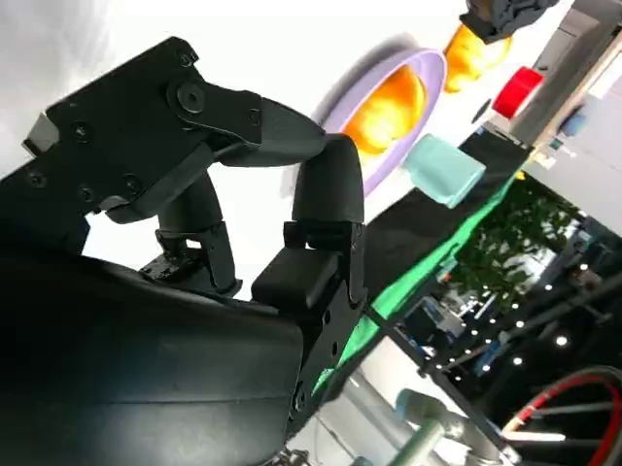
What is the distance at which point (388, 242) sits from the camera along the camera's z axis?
1.01 metres

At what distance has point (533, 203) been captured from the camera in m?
3.85

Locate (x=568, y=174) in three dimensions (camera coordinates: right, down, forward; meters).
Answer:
(1.651, -0.404, 2.426)

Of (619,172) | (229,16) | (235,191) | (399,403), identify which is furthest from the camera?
(619,172)

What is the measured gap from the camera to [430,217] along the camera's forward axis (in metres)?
1.06

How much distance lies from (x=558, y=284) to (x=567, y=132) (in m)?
3.19

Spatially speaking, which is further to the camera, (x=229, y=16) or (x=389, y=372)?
(x=389, y=372)

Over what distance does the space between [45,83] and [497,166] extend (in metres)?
1.15

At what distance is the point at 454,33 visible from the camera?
389 millimetres

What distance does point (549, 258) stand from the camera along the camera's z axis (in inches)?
168.78

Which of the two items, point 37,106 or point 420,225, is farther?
point 420,225

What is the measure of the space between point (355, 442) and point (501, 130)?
4.241ft

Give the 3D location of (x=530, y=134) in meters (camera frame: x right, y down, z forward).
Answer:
(1.237, -0.581, 2.136)

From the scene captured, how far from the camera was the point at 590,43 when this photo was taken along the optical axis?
1767 millimetres

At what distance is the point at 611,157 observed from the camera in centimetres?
218.6

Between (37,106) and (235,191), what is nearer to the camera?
(37,106)

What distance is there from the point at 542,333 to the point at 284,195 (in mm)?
5631

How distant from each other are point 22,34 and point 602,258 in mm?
5419

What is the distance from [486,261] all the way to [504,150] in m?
3.61

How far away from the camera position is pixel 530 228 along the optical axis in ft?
13.04

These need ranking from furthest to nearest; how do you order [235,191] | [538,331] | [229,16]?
[538,331] → [235,191] → [229,16]

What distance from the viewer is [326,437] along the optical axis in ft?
5.22

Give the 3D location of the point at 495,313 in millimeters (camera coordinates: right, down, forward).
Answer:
(2321, 967, 4787)
